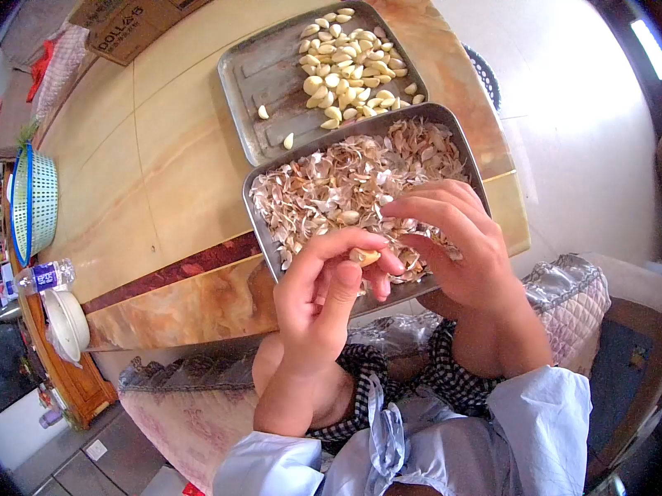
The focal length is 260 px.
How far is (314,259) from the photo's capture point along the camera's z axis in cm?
14.4

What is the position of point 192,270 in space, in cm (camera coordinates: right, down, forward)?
(-20.6, 3.4, 34.0)

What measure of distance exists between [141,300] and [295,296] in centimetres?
39.6

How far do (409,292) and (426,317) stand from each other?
1.177ft

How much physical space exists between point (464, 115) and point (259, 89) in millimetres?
273

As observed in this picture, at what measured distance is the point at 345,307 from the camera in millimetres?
147

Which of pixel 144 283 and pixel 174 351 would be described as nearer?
pixel 144 283

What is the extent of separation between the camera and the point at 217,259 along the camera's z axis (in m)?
0.331

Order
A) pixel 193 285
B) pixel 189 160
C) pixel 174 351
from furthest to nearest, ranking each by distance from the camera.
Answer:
1. pixel 174 351
2. pixel 193 285
3. pixel 189 160

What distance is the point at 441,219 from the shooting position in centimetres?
13.5

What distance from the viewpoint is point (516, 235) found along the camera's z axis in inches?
11.22

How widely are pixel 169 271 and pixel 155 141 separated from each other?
21.4 centimetres

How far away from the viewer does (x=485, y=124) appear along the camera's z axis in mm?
263

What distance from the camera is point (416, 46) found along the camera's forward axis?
0.823 ft

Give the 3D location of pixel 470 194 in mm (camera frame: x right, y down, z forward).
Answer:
(100, -38, 160)

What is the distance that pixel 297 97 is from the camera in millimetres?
281

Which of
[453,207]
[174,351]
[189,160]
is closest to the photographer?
[453,207]

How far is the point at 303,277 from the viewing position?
0.147 metres

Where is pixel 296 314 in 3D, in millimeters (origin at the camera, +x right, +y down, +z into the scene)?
(-21, 41, 153)

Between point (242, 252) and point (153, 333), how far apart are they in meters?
0.270

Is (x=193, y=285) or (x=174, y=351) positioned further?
(x=174, y=351)

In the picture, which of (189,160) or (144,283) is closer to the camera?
(189,160)

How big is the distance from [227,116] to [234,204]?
12.6cm
